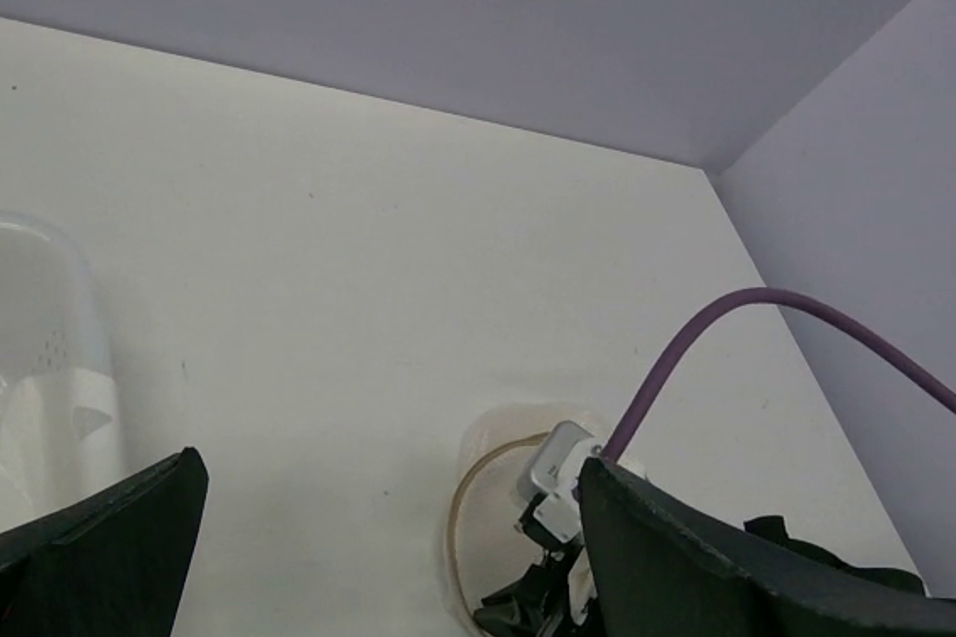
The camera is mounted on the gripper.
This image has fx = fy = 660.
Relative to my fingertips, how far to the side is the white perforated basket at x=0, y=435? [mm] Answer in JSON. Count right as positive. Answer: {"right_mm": -225}
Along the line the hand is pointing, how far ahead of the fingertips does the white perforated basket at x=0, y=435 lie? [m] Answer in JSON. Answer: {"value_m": 0.126}
